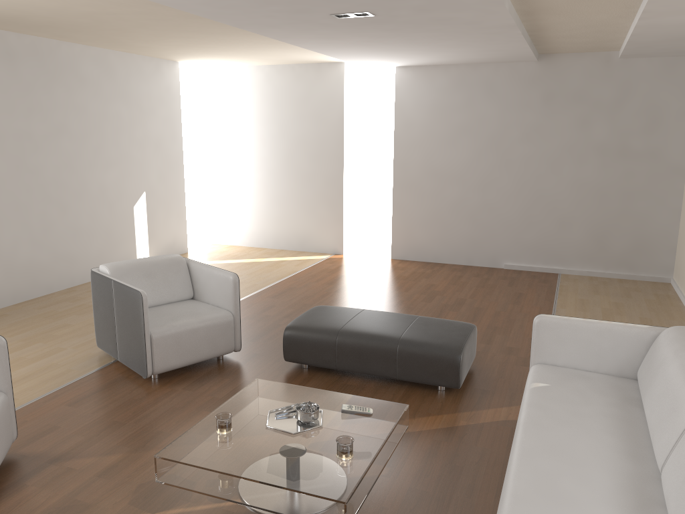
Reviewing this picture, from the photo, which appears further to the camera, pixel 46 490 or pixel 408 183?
pixel 408 183

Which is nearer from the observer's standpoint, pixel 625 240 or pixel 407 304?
pixel 407 304

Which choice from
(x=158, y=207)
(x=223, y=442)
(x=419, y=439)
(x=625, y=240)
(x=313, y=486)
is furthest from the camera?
(x=158, y=207)

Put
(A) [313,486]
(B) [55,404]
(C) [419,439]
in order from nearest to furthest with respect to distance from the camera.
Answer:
(A) [313,486]
(C) [419,439]
(B) [55,404]

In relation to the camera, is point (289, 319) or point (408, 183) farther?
point (408, 183)

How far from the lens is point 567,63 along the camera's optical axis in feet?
22.5

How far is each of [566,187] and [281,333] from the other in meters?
4.07

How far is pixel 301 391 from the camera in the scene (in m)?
3.22

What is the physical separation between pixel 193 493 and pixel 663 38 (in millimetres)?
5258

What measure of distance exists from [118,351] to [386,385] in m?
1.94

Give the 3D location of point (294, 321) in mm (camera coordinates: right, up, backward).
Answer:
(-348, -470, -4316)

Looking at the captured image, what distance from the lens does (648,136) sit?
263 inches

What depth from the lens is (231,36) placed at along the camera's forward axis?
5786 mm

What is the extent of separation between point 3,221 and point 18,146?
745 millimetres

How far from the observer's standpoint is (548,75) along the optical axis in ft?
22.8

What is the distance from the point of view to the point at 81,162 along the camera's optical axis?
21.4 ft

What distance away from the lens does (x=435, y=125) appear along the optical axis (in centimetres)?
753

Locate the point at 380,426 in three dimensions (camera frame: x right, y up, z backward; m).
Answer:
(0.18, -0.81, -2.85)

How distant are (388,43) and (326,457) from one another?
4216 millimetres

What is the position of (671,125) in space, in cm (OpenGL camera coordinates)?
(365, 146, -658)

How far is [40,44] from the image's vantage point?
5.90 metres

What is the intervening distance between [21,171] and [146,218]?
1.91m

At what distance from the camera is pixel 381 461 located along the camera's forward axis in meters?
2.68
